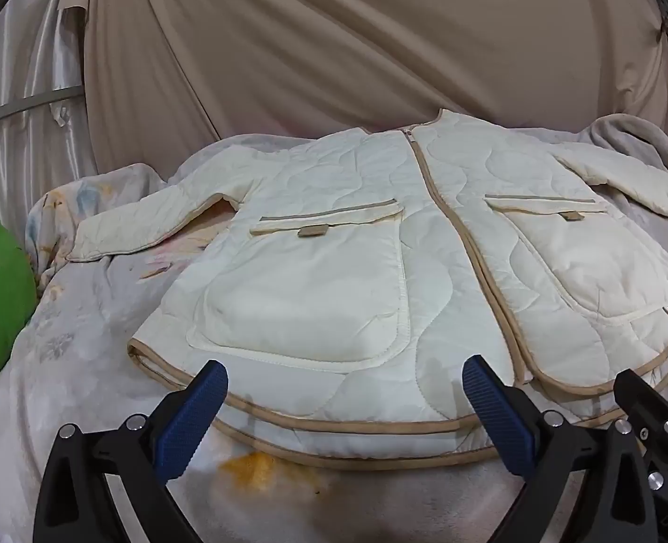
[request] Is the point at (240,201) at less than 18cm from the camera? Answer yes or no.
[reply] No.
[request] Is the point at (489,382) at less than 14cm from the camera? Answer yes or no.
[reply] Yes.
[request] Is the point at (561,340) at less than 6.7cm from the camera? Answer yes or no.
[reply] No.
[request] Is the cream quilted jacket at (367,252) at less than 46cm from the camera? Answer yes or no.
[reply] Yes.
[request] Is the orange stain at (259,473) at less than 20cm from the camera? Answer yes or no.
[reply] Yes.
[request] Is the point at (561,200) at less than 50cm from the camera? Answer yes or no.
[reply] Yes.
